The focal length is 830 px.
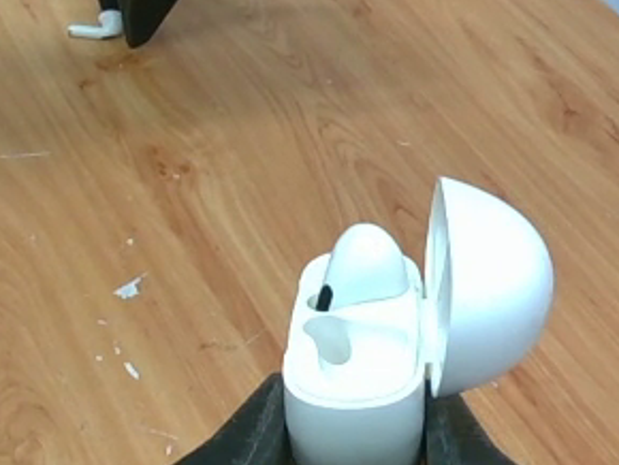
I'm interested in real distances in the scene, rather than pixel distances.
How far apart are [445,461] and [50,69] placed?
0.399 meters

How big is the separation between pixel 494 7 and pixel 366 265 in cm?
54.7

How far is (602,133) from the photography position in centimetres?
53.5

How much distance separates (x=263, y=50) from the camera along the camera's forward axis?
515mm

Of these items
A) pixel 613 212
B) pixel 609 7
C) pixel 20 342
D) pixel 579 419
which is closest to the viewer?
pixel 20 342

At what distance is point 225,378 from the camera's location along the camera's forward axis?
33.3 cm

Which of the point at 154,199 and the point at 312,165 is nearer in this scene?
the point at 154,199

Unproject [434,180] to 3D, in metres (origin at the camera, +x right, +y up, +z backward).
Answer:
(0.070, 0.029, -0.458)

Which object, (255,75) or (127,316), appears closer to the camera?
(127,316)

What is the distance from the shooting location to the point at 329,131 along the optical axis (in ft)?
1.540

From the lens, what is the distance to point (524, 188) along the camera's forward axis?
47.1cm

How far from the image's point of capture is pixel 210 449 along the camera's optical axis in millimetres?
107

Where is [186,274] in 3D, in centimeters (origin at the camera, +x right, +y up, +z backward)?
(-5.2, -1.9, -36.9)

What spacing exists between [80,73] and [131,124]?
4.6 centimetres

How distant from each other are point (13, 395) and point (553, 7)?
520 mm

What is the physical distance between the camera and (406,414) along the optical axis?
112 mm

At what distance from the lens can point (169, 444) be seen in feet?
1.007

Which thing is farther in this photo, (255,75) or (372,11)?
(372,11)

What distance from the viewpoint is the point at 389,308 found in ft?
0.420

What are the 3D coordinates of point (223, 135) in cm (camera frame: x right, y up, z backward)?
(-4.4, 5.0, -44.5)

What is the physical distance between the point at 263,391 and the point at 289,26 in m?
0.435

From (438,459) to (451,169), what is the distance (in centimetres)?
37.5

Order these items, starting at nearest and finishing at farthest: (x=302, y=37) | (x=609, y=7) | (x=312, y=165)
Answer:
(x=312, y=165), (x=302, y=37), (x=609, y=7)
